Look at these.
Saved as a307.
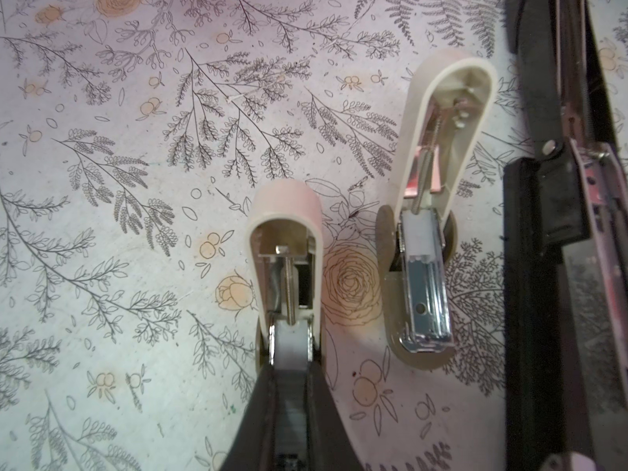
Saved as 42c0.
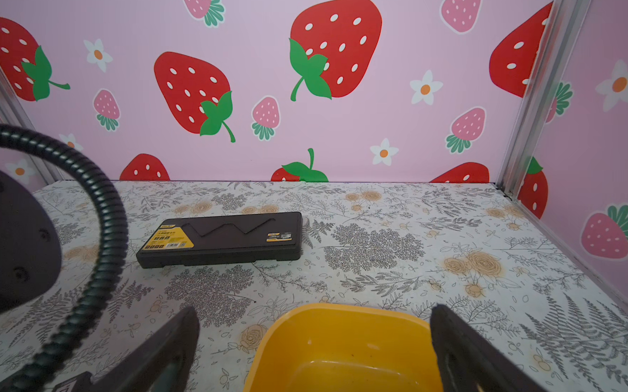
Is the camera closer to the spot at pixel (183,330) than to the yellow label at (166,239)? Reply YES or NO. YES
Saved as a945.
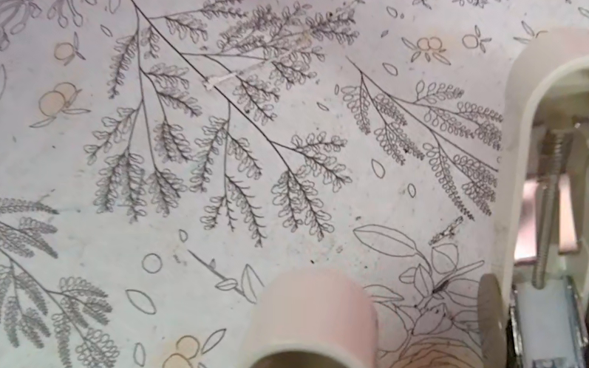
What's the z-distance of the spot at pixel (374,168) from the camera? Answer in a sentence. The picture puts the spot at pixel (374,168) at a depth of 16.3 cm.
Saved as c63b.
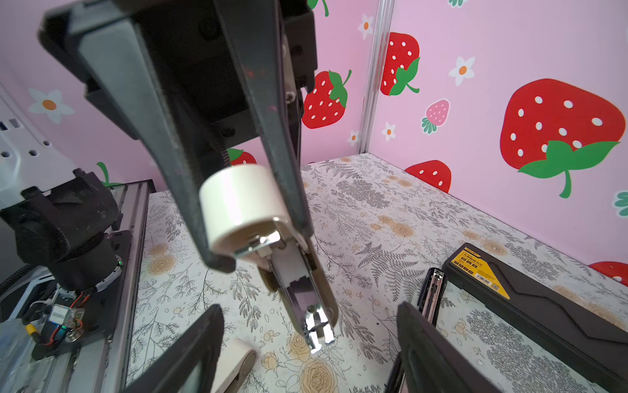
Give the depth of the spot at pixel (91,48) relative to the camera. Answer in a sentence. In camera coordinates, the spot at pixel (91,48) has a depth of 6.5 cm.
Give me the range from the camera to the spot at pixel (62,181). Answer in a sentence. The picture puts the spot at pixel (62,181) at a depth of 24.9 cm.
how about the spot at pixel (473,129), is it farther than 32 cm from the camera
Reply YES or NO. YES
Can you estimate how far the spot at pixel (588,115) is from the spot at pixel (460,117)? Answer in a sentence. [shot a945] A straight line from the spot at pixel (460,117) to the spot at pixel (588,115) would be 7.8 cm long.
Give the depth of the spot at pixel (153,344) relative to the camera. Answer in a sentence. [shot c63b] Seen from the camera, the spot at pixel (153,344) lies at a depth of 26.4 cm.
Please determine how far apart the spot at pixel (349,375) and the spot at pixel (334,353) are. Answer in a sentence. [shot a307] Going straight from the spot at pixel (349,375) to the spot at pixel (334,353) covers 1.0 cm.
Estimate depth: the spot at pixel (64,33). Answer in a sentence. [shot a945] The picture puts the spot at pixel (64,33) at a depth of 21.1 cm.
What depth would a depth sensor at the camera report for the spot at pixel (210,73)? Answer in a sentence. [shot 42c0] The camera's distance to the spot at pixel (210,73) comes out to 51.9 cm.
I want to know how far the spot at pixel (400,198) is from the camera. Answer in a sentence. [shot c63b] Looking through the camera, the spot at pixel (400,198) is about 57.4 cm away.
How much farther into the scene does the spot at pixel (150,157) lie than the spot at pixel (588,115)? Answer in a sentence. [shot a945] Relative to the camera, the spot at pixel (150,157) is deeper than the spot at pixel (588,115) by 9.4 cm.
